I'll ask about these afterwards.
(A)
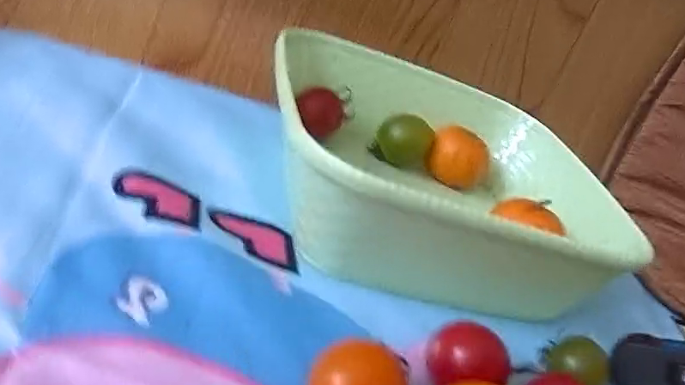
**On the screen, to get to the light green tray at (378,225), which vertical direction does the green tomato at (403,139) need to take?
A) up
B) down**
B) down

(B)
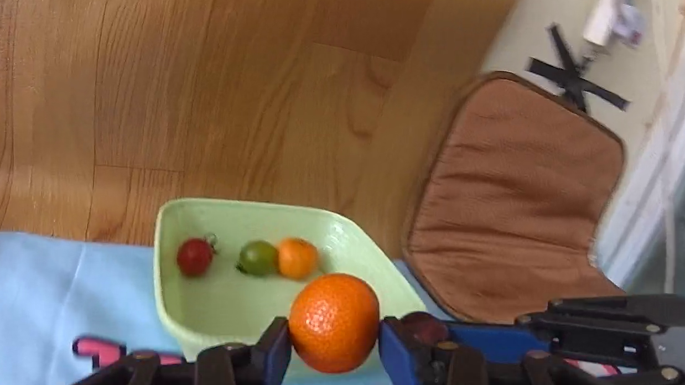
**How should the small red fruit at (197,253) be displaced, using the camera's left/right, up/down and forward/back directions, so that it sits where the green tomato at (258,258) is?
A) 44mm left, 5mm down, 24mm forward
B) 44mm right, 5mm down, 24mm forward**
B) 44mm right, 5mm down, 24mm forward

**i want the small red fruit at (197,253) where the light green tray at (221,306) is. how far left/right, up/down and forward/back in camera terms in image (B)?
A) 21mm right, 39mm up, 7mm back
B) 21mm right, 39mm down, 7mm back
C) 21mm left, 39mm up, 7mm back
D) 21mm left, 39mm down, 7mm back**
B) 21mm right, 39mm down, 7mm back

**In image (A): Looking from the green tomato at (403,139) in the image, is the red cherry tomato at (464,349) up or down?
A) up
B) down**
B) down

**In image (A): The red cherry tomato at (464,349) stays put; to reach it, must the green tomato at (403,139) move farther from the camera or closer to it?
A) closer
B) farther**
A) closer

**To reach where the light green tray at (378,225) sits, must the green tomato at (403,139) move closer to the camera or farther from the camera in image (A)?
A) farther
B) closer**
B) closer

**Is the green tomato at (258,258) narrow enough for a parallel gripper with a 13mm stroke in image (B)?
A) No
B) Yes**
A) No

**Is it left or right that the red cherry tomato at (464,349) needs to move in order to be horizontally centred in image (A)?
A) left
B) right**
A) left

